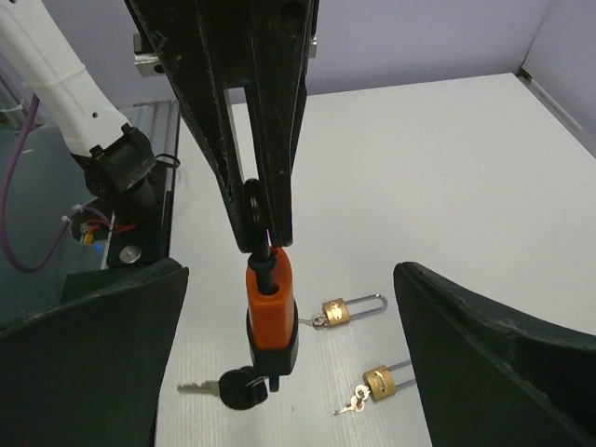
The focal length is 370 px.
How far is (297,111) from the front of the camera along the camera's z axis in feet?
0.42

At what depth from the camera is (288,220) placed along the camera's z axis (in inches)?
5.35

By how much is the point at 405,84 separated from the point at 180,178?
524 millimetres

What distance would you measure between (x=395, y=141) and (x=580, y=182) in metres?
0.30

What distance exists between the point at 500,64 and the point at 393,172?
431 mm

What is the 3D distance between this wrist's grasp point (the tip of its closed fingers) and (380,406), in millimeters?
311

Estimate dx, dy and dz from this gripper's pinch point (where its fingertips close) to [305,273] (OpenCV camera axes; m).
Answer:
(0.016, 0.052, 0.340)

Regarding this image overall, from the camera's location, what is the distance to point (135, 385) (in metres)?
0.10

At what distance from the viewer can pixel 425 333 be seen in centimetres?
11.4

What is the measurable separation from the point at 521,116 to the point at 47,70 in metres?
0.75

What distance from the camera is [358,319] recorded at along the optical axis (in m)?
0.45

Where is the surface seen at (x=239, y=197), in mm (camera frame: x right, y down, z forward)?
(-20, -8, 129)

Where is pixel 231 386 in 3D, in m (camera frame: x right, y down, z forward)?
(-0.036, 0.092, 0.202)

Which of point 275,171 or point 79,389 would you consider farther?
point 275,171

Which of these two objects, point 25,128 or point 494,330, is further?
point 25,128

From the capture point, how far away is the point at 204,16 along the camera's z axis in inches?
4.04

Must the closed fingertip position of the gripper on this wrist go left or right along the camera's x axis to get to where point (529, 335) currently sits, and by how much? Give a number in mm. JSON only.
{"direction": "right", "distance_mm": 47}

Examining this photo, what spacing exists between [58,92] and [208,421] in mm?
382

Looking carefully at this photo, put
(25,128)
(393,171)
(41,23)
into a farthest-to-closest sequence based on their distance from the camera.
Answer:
1. (393,171)
2. (25,128)
3. (41,23)

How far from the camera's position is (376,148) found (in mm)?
637

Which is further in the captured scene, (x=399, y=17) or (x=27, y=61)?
(x=399, y=17)

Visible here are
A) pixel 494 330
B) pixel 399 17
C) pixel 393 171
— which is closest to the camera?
pixel 494 330

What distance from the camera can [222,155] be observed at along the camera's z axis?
0.399ft

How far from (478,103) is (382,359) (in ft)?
1.80

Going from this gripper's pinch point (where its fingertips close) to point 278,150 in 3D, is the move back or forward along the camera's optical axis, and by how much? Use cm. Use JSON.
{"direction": "back", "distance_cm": 2.6}

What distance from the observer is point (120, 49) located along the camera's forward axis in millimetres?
658

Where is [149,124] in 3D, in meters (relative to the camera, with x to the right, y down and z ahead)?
(-0.282, -0.185, 0.701)
